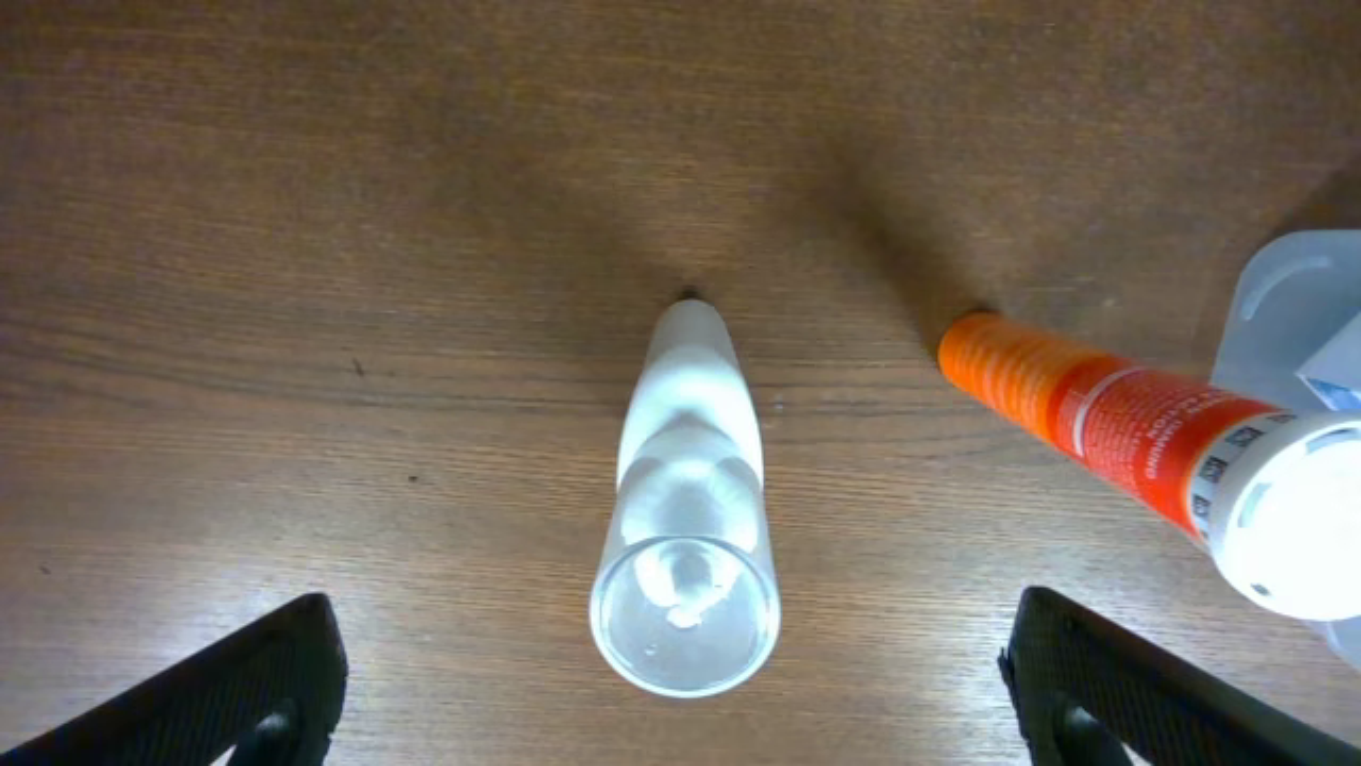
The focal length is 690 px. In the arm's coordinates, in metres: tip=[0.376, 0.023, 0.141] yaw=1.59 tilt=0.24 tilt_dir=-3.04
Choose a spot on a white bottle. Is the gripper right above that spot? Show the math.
White bottle: at (687, 594)
Where the gripper would land: (679, 577)
Gap right in the picture ≈ 0.002 m
Gap up in the picture ≈ -0.003 m
Picture right, in the arm's axes = (cos(yaw), sin(yaw)) = (cos(1.59), sin(1.59)) = (-0.019, 1.000)
Picture up, in the arm's axes = (-sin(yaw), cos(yaw)) = (-1.000, -0.019)
Move = gap right × picture right + gap up × picture up = 0.002 × (-0.019, 1.000) + (-0.003) × (-1.000, -0.019) = (0.003, 0.002) m
Target = tip + move = (0.376, 0.023) + (0.003, 0.002) = (0.379, 0.025) m
Length of the move = √(0.003² + 0.002²) = 0.004 m
Lined up (within 0.02 m)? 0.004 < 0.02, so yes
